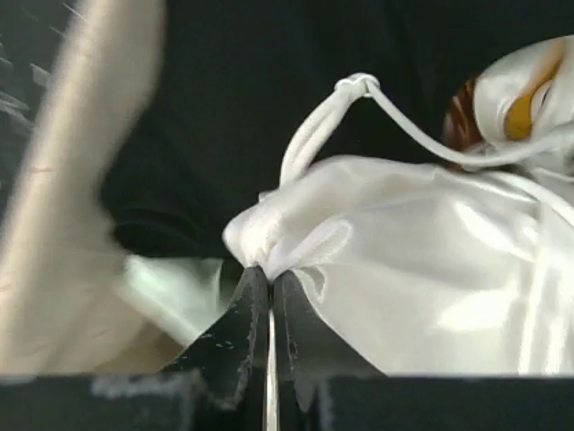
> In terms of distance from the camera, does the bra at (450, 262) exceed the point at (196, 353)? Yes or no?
yes
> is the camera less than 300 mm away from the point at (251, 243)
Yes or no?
yes
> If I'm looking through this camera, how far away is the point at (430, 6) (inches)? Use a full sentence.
The camera sees the point at (430, 6) at a depth of 7.1 in.
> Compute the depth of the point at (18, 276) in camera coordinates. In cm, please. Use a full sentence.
In this image, the depth of the point at (18, 276) is roughly 20.0 cm.
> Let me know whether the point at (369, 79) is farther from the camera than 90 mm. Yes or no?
yes
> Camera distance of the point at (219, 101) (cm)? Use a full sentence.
The distance from the camera to the point at (219, 101) is 22.0 cm.
